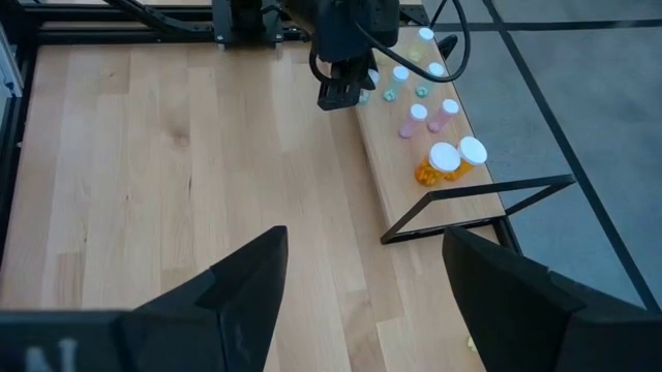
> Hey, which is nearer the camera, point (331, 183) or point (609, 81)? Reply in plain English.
Weighing point (331, 183) against point (609, 81) for camera distance, the nearer is point (331, 183).
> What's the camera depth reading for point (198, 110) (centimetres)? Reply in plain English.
The distance from the camera to point (198, 110) is 56.4 centimeters.
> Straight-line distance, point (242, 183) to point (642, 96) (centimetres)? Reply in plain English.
The actual distance between point (242, 183) and point (642, 96) is close to 260.2 centimeters.
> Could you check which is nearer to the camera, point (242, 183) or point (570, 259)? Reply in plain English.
Weighing point (242, 183) against point (570, 259) for camera distance, the nearer is point (242, 183).
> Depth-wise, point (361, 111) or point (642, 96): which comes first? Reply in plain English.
Looking at point (361, 111) and point (642, 96), what sits nearer the lens is point (361, 111).
